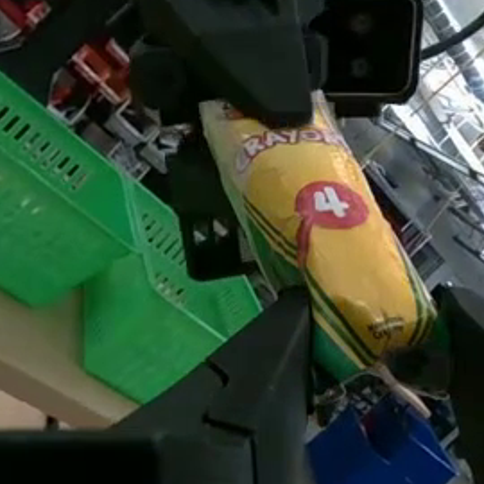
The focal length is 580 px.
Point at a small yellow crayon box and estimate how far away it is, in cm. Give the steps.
Location: (325, 237)
Edges: (255, 255), (372, 193)
Span in pixels = √((372 − 255)² + (255 − 193)²) = 132 px
Actual span ≈ 3.0 cm
Depth = focal length × actual span / span in pixels = 580 × 3.0 / 132 = 13.2 cm
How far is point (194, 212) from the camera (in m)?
0.20
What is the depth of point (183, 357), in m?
0.28
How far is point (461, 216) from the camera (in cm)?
525.4
